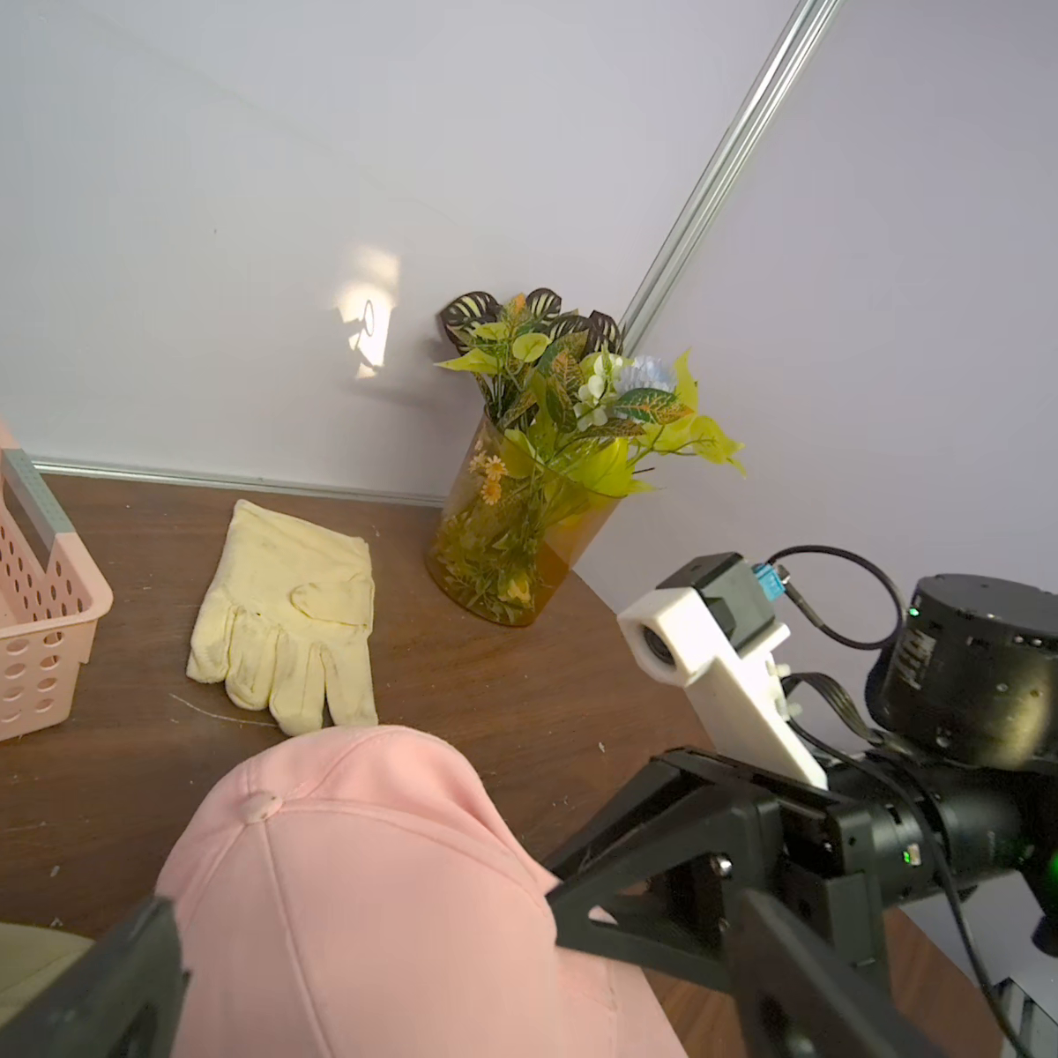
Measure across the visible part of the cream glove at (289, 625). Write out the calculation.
Physical size ≈ 12.7 cm
Edges: (205, 597), (367, 651)
Apparent size = √((367 − 205)² + (651 − 597)²) = 171 px
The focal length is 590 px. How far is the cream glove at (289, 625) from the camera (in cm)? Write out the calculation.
Depth = focal length × physical size ÷ apparent size = 590 × 12.7 ÷ 171 = 43.8 cm
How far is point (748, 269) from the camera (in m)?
0.680
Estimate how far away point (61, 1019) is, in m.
0.067
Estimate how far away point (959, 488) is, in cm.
54.8
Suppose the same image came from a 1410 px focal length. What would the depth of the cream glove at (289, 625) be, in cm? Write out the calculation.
Depth = focal length × physical size ÷ apparent size = 1410 × 12.7 ÷ 171 = 104.7 cm
